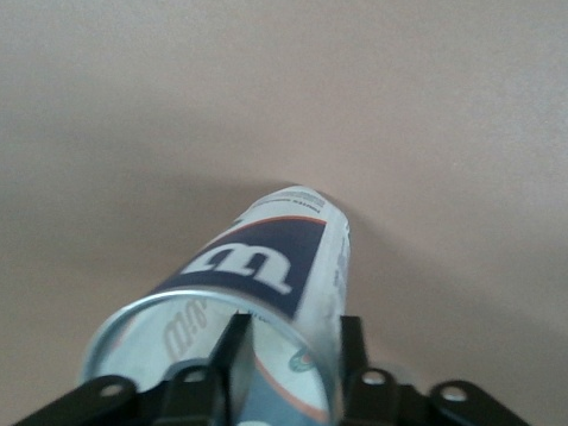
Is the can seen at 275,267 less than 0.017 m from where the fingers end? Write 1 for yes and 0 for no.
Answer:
0
